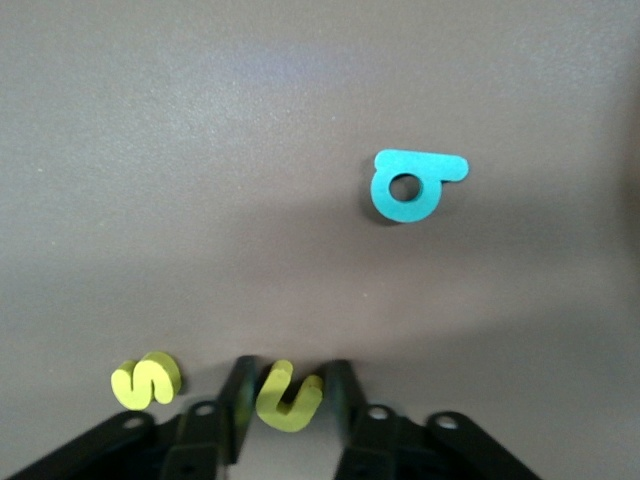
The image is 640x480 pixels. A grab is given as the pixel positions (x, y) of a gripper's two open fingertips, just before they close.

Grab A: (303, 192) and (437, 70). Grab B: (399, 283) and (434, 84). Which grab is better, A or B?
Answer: B

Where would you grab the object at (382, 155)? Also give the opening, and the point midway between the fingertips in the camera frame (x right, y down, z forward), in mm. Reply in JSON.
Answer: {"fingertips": [[411, 251], [421, 122]], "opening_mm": 46, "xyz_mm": [34, -19, 139]}

